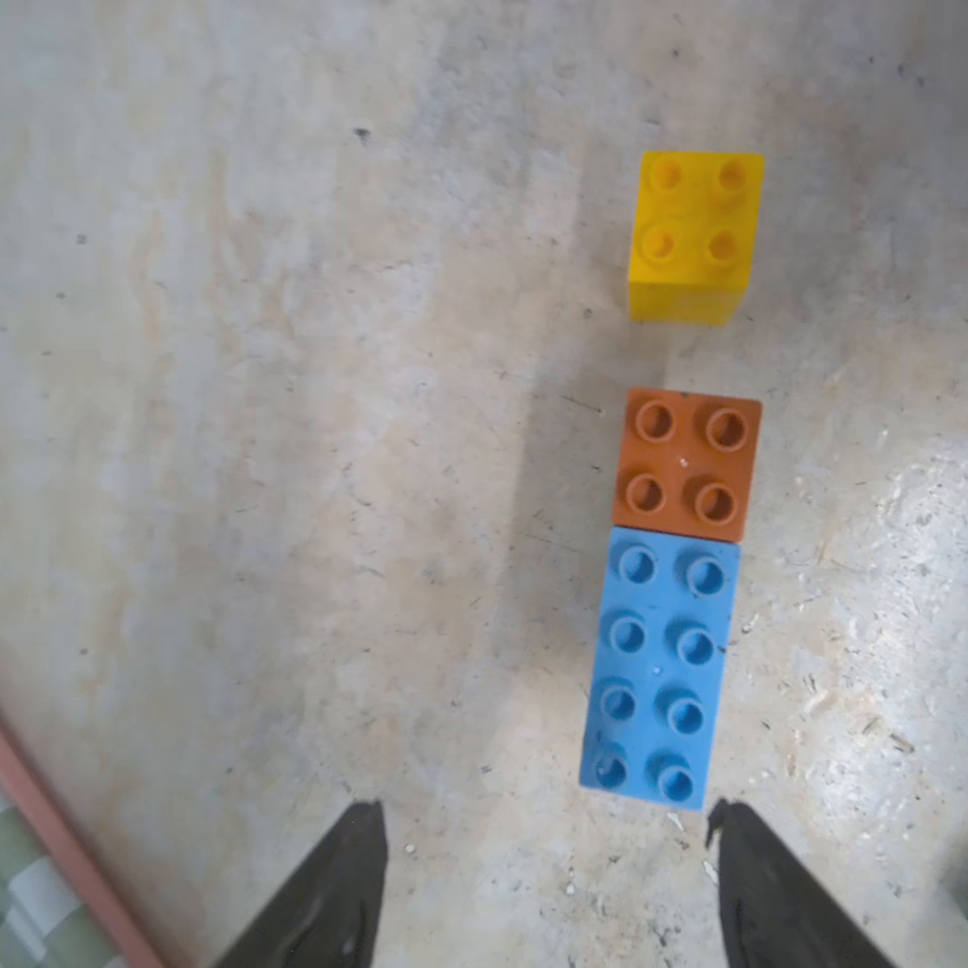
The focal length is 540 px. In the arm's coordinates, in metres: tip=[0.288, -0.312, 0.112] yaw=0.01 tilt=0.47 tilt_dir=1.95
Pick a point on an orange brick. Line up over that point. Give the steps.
Orange brick: at (688, 435)
Spot straight below the gripper: (577, 650)
Error right in the picture ≈ 0.031 m
Error up in the picture ≈ 0.065 m
Picture right, in the arm's axes = (cos(yaw), sin(yaw)) = (cos(0.01), sin(0.01)) = (1.000, 0.010)
Picture up, in the arm's axes = (-sin(yaw), cos(yaw)) = (-0.010, 1.000)
Move = error right * picture right + error up * picture up = 0.031 * (1.000, 0.010) + 0.065 * (-0.010, 1.000) = (0.030, 0.065) m
Target = tip + move = (0.288, -0.312) + (0.030, 0.065) = (0.318, -0.247) m
Distance to move = sqrt(0.030^2 + 0.065^2) = 0.072 m
Lined up already (within 0.02 m)? 0.072 >= 0.02, so no
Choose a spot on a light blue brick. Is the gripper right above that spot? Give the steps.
Light blue brick: at (667, 602)
Spot straight below the gripper: (577, 650)
Error right in the picture ≈ 0.026 m
Error up in the picture ≈ 0.028 m
Picture right, in the arm's axes = (cos(yaw), sin(yaw)) = (cos(0.01), sin(0.01)) = (1.000, 0.010)
Picture up, in the arm's axes = (-sin(yaw), cos(yaw)) = (-0.010, 1.000)
Move = error right * picture right + error up * picture up = 0.026 * (1.000, 0.010) + 0.028 * (-0.010, 1.000) = (0.026, 0.028) m
Target = tip + move = (0.288, -0.312) + (0.026, 0.028) = (0.314, -0.284) m
Distance to move = sqrt(0.026^2 + 0.028^2) = 0.038 m
Lined up (within 0.02 m)? 0.038 >= 0.02, so no
